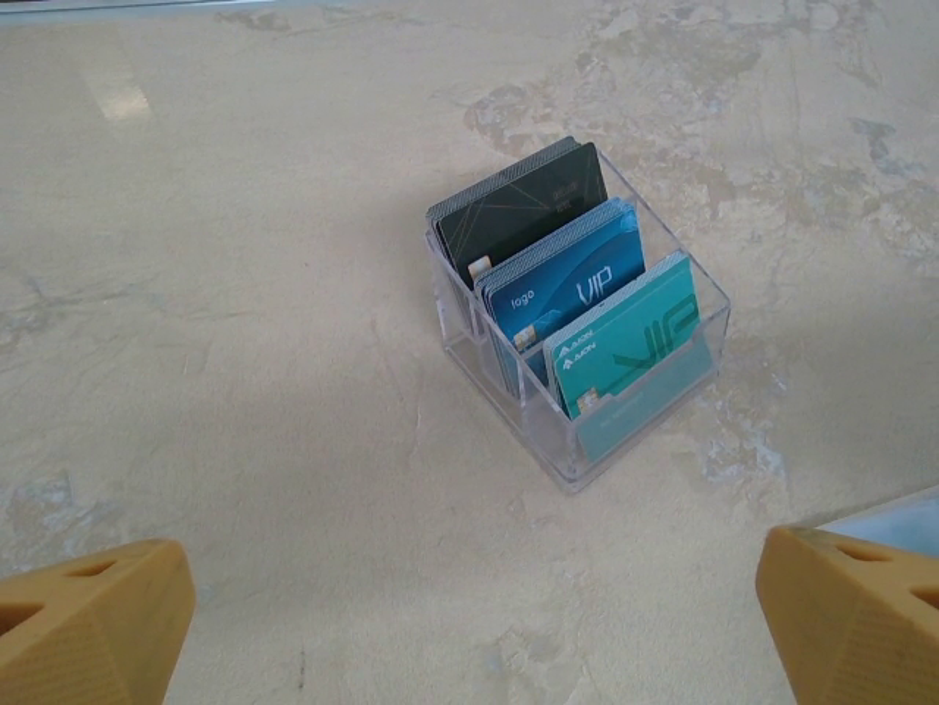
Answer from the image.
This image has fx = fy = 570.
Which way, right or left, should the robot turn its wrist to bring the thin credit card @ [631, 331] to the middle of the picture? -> Right
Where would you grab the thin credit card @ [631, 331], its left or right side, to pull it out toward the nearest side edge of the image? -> Right
